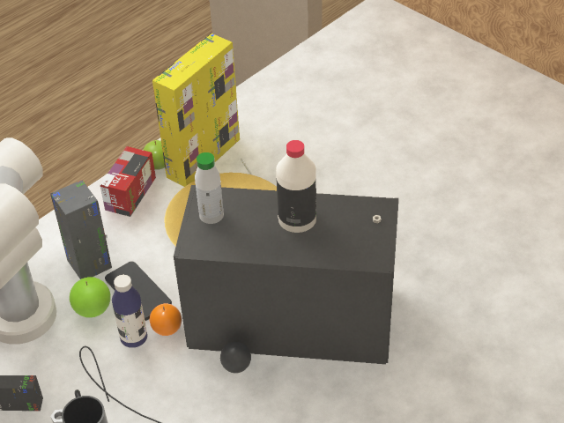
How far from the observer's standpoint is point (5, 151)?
6.811 ft

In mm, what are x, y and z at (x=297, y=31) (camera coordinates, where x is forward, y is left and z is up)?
(3479, -49, 569)

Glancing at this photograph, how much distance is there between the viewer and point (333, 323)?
1953 mm

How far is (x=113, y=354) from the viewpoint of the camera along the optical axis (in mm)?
2054

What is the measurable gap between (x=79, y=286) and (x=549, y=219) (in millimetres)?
957

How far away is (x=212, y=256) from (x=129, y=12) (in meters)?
2.571

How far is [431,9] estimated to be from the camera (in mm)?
2735

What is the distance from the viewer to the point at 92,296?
6.791 ft

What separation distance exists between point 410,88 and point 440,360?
2.567 ft

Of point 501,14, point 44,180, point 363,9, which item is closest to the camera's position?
point 501,14

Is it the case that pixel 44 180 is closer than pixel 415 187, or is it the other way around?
pixel 415 187

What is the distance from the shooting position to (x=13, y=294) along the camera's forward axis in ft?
6.620

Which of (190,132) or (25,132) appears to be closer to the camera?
(190,132)

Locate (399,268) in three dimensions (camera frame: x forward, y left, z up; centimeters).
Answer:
(218.2, -23.3, -11.3)

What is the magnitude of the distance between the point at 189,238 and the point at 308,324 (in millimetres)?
266

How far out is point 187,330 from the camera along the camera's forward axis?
6.619 ft

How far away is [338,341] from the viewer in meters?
1.988

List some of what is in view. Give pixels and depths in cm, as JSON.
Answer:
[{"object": "ball", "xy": [235, 357], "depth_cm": 197.8}]
